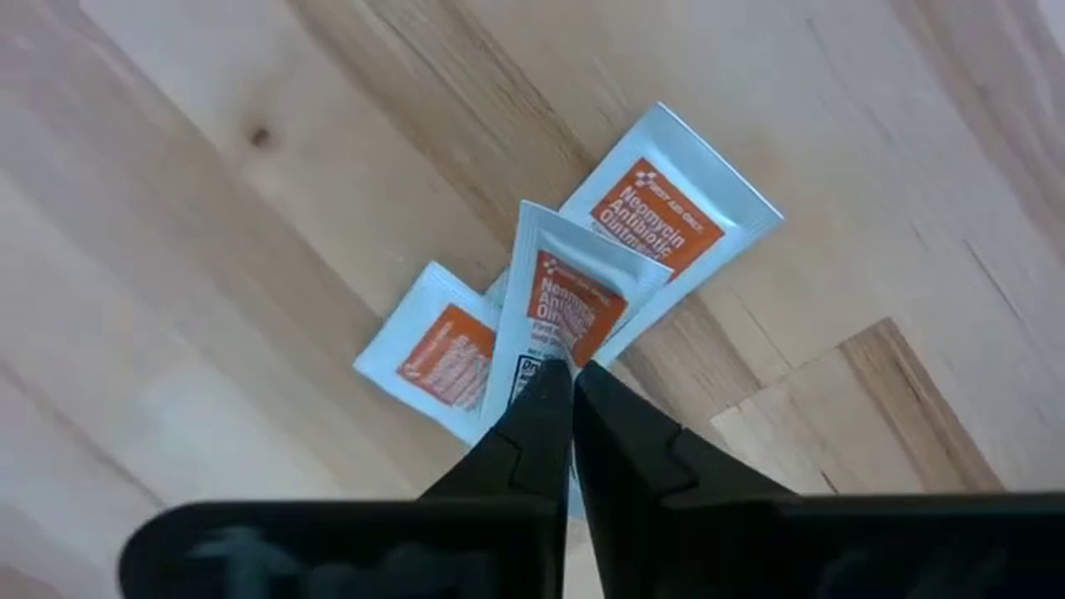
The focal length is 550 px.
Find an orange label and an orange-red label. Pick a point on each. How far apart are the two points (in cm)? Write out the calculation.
Orange label: pixel (644, 213), depth ≈ 10.7 cm
Orange-red label: pixel (574, 305), depth ≈ 11.2 cm
Offset in the image plane ≈ 2.3 cm
Depth offset = 11.2 - 10.7 = 0.5 cm
Straight-line distance = √(offset in the image plane² + depth offset²) = √(2.3² + 0.5²) = 2.4 cm
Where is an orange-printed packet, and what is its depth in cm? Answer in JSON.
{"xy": [426, 356], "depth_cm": 12.2}
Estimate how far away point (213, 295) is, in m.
0.12
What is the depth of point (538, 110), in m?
0.10
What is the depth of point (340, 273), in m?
0.12
